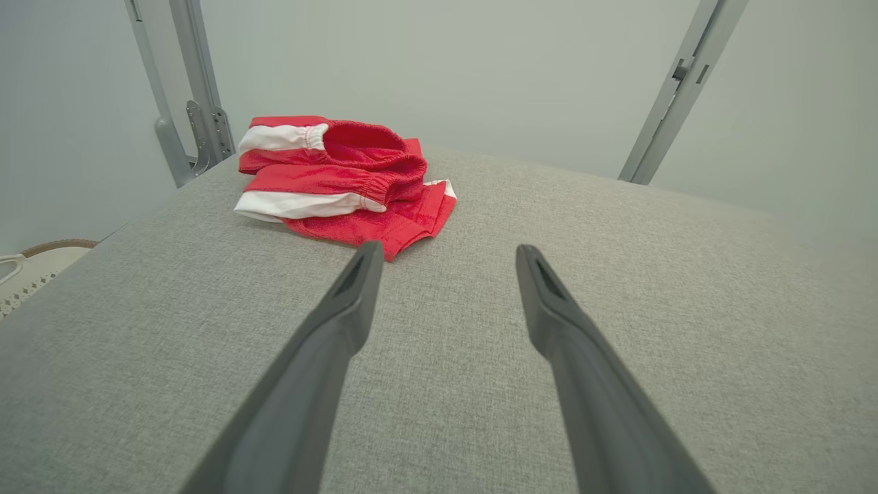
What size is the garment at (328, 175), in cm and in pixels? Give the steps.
Physical span ≈ 19.9 cm
Endpoints: (239, 149), (449, 212)
Span in pixels = √((449 - 239)² + (212 - 149)²) = 219 px
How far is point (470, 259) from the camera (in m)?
0.263
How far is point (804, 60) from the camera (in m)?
0.558
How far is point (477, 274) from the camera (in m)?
0.251
